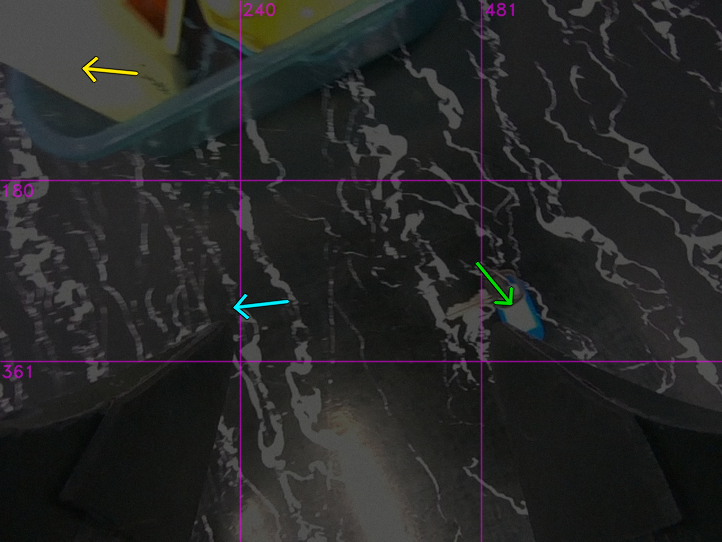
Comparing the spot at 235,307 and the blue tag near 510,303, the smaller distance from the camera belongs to the blue tag near 510,303.
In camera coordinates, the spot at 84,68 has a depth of 29 cm.
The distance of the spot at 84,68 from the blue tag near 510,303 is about 32 cm.
